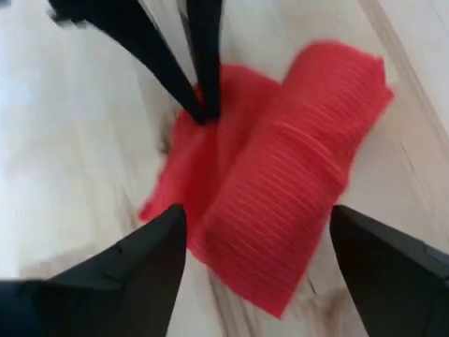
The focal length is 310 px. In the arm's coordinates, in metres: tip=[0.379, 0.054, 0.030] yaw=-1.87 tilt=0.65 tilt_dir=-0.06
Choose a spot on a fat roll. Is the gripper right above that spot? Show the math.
Fat roll: pixel (307, 168)
Spot straight below the gripper: (264, 218)
Gap right in the picture ≈ 0.016 m
Gap up in the picture ≈ 0.016 m
Picture right, in the arm's axes = (cos(yaw), sin(yaw)) = (cos(-1.87), sin(-1.87)) = (-0.295, -0.956)
Picture up, in the arm's axes = (-sin(yaw), cos(yaw)) = (0.956, -0.295)
Move = gap right · picture right + gap up · picture up = 0.016 · (-0.295, -0.956) + 0.016 · (0.956, -0.295) = (0.011, -0.020) m
New position = tip + move = (0.379, 0.054) + (0.011, -0.020) = (0.390, 0.034) m
Length of the move = √(0.011² + (-0.020)²) = 0.023 m
Lined up (within 0.02 m)? 0.023 ≥ 0.02, so no
